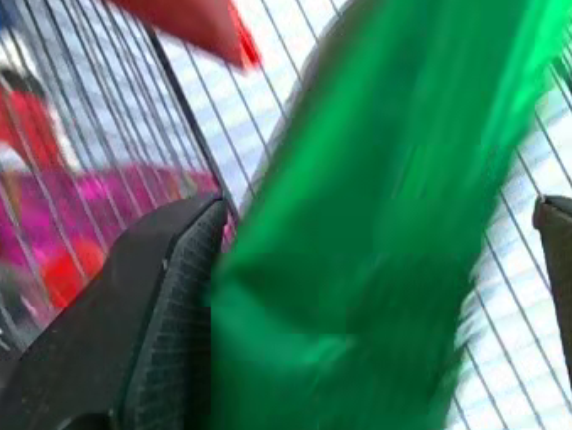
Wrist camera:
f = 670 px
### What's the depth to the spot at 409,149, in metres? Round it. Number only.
0.08

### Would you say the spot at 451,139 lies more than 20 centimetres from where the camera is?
Nope.

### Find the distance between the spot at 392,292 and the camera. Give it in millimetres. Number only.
79

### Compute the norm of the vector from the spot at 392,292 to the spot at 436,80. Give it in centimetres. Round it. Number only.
3

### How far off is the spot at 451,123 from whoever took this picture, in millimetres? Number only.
80

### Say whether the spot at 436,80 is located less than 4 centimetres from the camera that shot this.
Nope.

